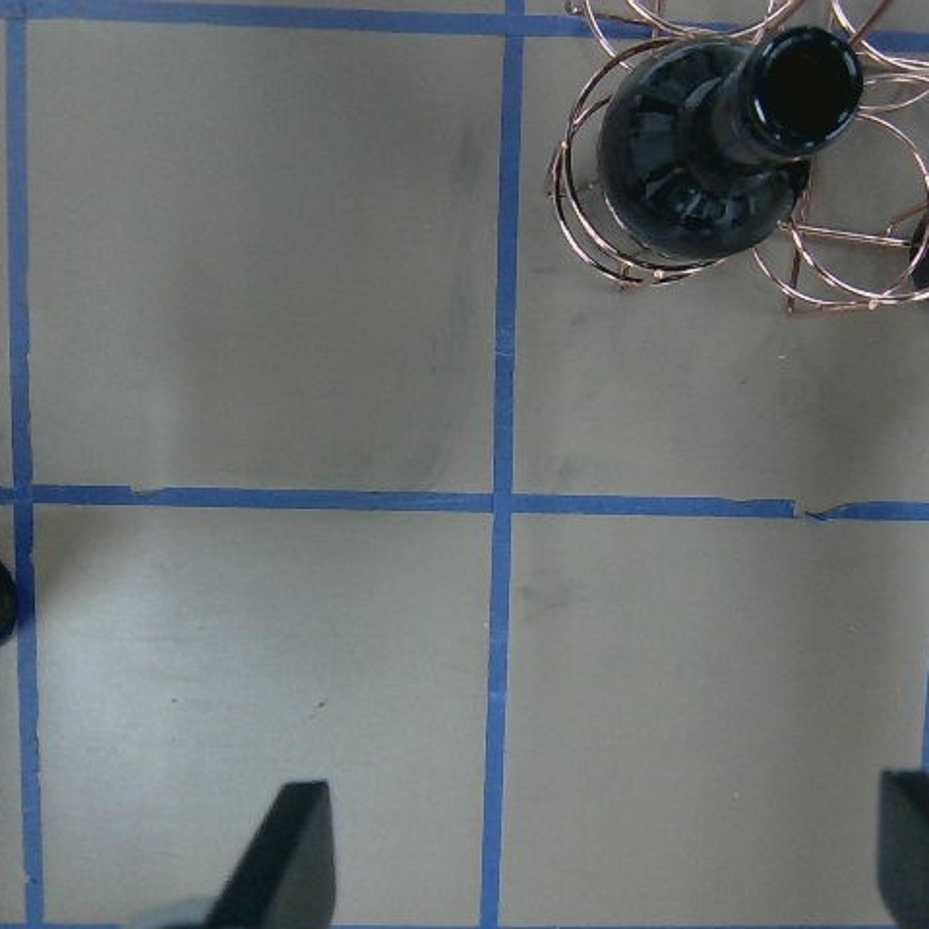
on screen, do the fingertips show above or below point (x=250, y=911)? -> above
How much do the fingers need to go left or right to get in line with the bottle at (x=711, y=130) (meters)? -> right 0.037
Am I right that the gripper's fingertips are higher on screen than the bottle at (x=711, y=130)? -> nope
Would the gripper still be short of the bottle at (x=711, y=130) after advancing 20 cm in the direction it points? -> nope
